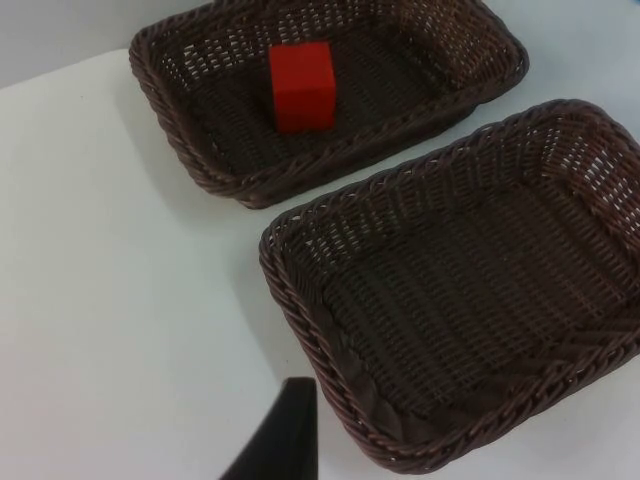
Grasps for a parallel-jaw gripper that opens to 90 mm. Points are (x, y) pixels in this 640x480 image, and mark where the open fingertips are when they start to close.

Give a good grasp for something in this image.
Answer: [[260, 97], [343, 90]]

